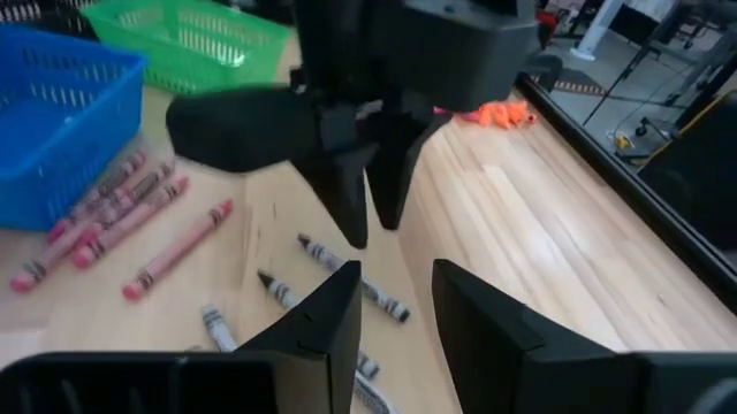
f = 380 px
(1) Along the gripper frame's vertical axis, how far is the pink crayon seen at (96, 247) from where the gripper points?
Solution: Down by 4.1 cm
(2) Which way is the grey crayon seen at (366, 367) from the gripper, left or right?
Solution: Left
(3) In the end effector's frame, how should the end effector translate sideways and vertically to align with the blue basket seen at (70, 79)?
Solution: Left by 24.2 cm, up by 4.9 cm
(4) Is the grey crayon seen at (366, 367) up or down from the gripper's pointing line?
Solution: Down
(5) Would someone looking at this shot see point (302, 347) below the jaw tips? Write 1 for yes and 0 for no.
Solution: 1
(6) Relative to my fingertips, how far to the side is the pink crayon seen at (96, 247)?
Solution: Left by 16.8 cm
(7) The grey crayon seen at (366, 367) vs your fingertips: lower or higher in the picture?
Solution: Lower
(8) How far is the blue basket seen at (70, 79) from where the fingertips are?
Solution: 32.4 cm
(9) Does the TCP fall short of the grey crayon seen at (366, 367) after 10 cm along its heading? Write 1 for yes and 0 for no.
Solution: 0
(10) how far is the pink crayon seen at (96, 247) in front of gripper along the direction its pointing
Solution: 9.7 cm
